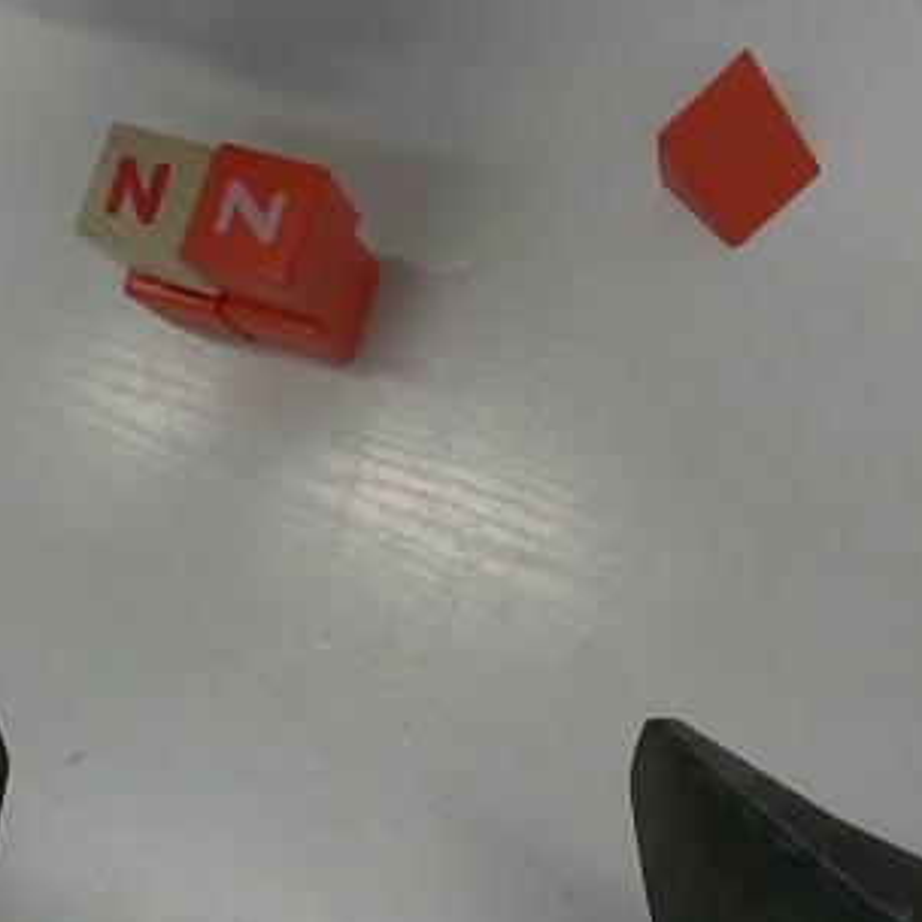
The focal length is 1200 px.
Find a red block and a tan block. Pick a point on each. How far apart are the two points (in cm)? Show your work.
Red block: pixel (738, 159), depth ≈ 29.6 cm
Tan block: pixel (137, 207), depth ≈ 28.8 cm
Offset across the image ≈ 14.9 cm
Depth offset = 29.6 − 28.8 = 0.8 cm
Total distance = √(offset across the image² + depth offset²) = √(14.9² + 0.8²) = 14.9 cm
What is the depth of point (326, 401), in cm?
33.4
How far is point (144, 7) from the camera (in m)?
0.360
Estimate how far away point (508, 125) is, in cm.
32.5
